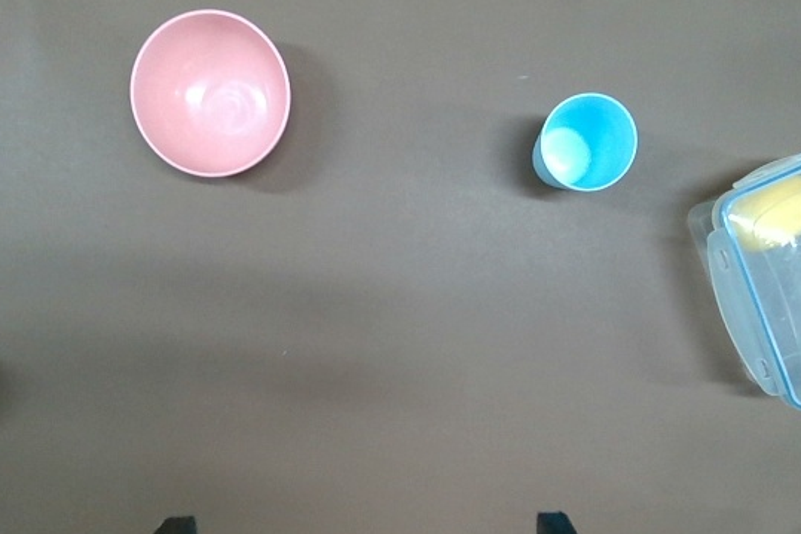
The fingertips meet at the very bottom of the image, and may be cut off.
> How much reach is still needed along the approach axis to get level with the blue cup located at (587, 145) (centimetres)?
around 37.7 cm
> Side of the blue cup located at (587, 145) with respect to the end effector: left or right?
right
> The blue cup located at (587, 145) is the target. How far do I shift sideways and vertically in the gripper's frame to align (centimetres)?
right: 17.8 cm, up: 16.8 cm
